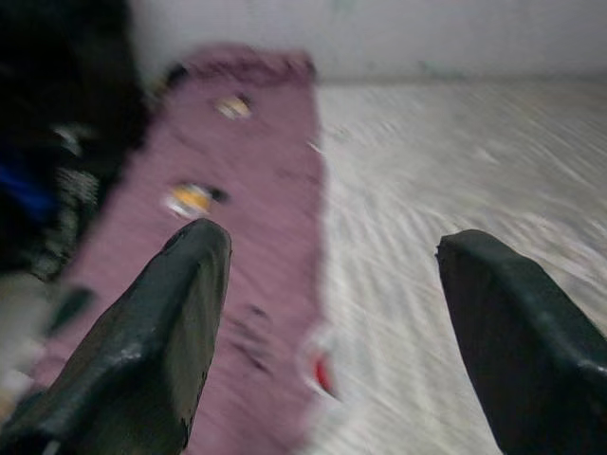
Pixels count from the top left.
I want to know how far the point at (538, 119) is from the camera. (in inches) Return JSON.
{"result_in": 43}
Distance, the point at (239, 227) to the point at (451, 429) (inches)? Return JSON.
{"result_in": 18}
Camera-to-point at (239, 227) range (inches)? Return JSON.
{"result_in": 28}
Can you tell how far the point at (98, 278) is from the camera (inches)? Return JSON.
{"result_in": 24}
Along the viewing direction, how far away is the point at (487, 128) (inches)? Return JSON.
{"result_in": 41}
